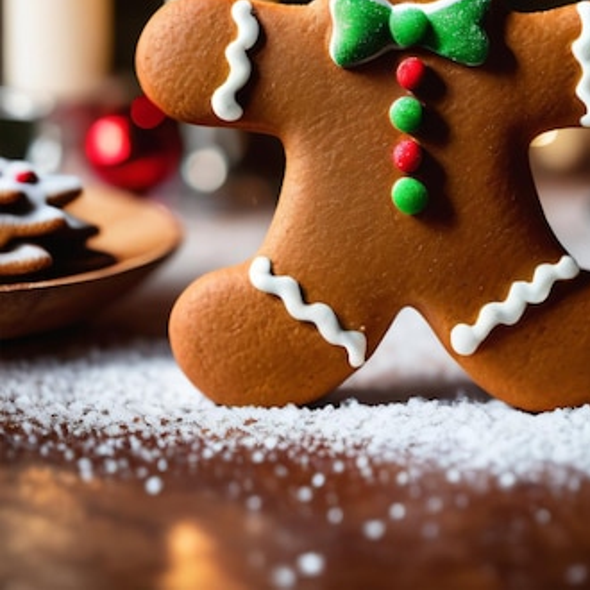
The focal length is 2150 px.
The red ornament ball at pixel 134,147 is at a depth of twenty-nine inches.
